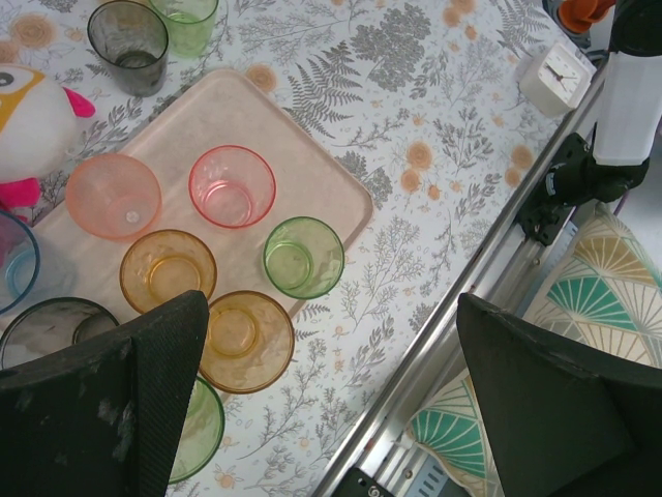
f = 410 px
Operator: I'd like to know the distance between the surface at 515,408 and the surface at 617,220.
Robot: Approx. 56.9 centimetres
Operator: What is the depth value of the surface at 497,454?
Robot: Approx. 11.2 centimetres
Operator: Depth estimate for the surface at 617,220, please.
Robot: Approx. 54.4 centimetres
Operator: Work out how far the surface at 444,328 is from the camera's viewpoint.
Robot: Approx. 54.5 centimetres
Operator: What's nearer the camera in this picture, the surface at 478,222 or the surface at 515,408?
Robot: The surface at 515,408
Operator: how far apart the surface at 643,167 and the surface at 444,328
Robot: Approx. 31.3 centimetres
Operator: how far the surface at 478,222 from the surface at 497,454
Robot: Approx. 51.1 centimetres
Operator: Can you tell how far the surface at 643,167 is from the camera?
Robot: Approx. 48.8 centimetres
